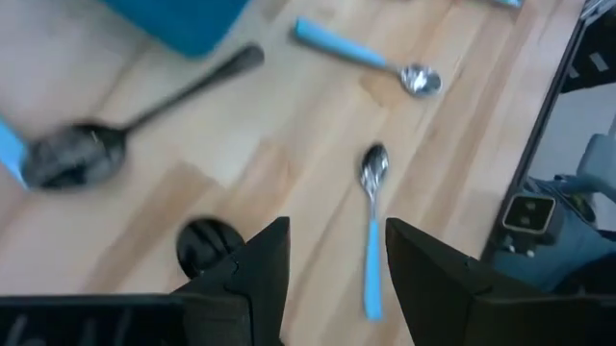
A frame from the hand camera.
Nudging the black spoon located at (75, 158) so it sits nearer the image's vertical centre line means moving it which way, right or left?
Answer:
right
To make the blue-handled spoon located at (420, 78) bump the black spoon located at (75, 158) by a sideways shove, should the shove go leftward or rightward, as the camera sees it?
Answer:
leftward
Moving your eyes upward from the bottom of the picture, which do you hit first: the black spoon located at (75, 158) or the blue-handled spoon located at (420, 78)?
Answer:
the black spoon
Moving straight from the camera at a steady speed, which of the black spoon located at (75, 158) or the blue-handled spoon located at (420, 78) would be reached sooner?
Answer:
the black spoon
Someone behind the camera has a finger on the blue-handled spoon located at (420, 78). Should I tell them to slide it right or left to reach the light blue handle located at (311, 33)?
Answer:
left
